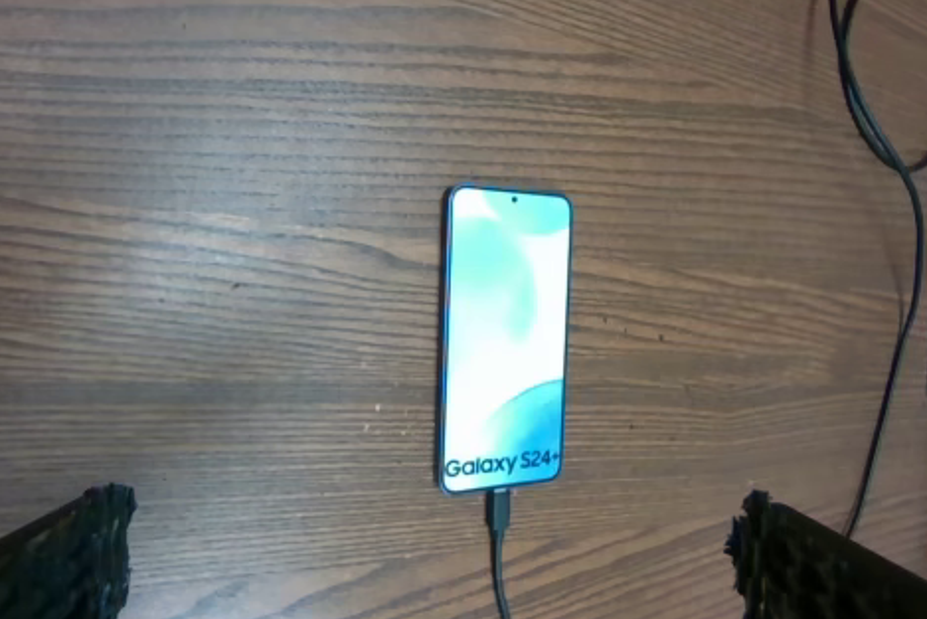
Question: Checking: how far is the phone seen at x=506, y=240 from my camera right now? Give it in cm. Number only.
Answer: 33.6

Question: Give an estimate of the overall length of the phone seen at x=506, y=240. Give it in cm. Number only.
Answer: 15.6

